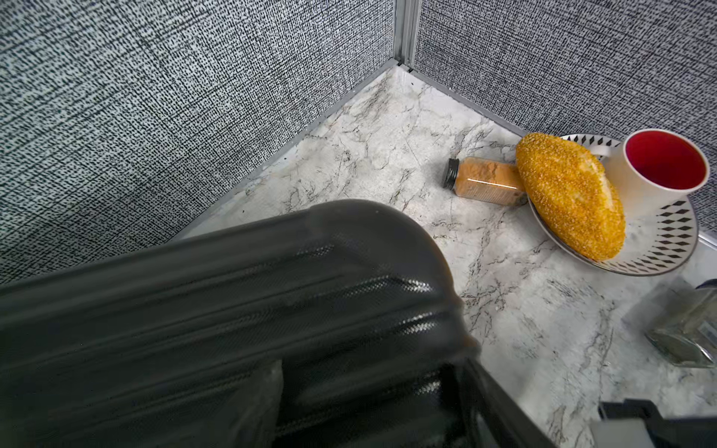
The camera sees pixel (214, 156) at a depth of 14.6 inches.
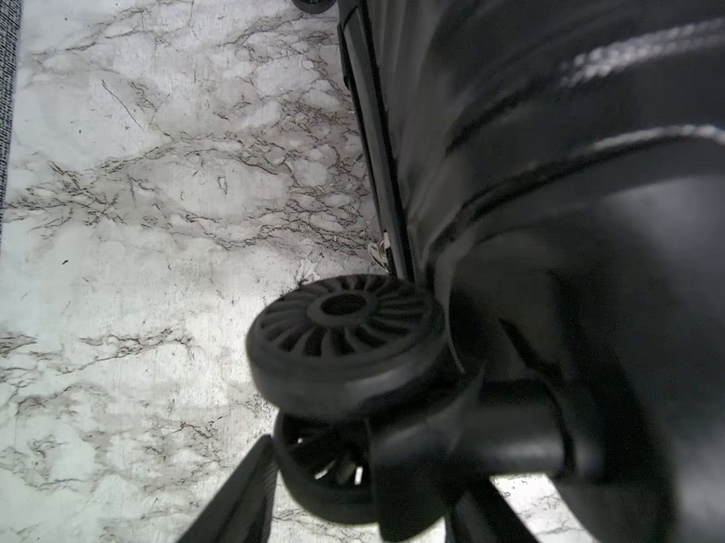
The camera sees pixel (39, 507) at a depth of 9.4 inches.
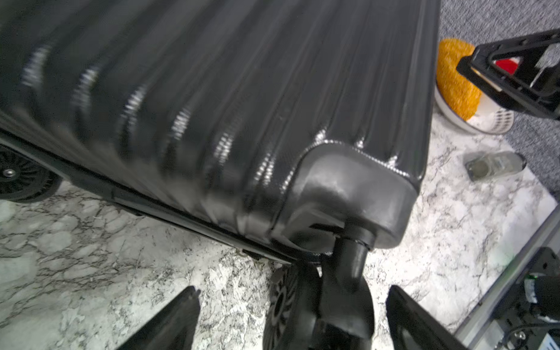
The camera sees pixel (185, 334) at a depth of 3.3 inches.
